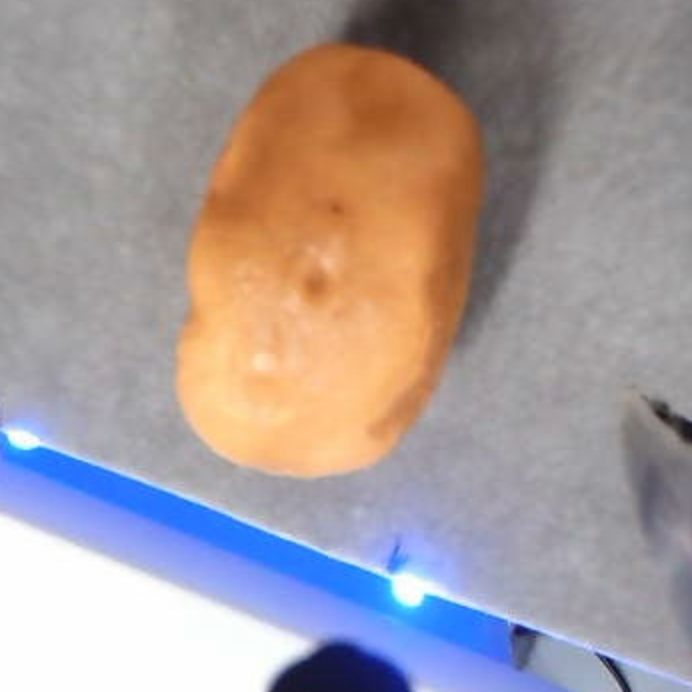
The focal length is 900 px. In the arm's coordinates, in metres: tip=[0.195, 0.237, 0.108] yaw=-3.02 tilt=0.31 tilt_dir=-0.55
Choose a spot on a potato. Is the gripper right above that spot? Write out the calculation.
Potato: at (333, 265)
Where the gripper would land: (388, 364)
Error right in the picture ≈ -0.010 m
Error up in the picture ≈ 0.018 m
Picture right, in the arm's axes = (cos(yaw), sin(yaw)) = (cos(-3.02), sin(-3.02)) = (-0.993, -0.121)
Picture up, in the arm's axes = (-sin(yaw), cos(yaw)) = (0.121, -0.993)
Move = error right · picture right + error up · picture up = -0.010 · (-0.993, -0.121) + 0.018 · (0.121, -0.993) = (0.012, -0.017) m
Target = tip + move = (0.195, 0.237) + (0.012, -0.017) = (0.207, 0.220) m
Length of the move = √(0.012² + (-0.017)²) = 0.021 m
Lined up (within 0.02 m)? 0.021 ≥ 0.02, so no
